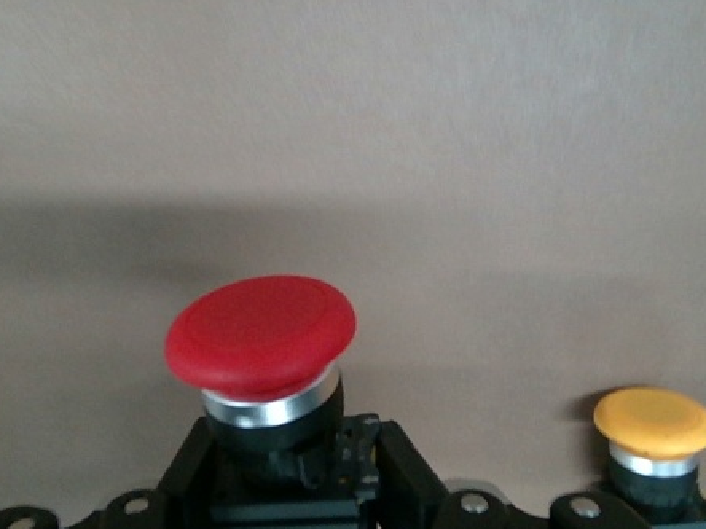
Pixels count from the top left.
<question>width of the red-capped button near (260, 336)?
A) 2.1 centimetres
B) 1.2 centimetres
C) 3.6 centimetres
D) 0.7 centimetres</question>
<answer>C</answer>
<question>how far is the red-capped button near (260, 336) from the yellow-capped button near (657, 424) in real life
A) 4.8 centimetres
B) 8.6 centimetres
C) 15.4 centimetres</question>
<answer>C</answer>
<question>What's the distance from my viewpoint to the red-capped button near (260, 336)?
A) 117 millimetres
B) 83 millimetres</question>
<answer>A</answer>
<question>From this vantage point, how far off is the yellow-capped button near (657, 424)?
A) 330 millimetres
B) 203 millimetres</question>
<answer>B</answer>
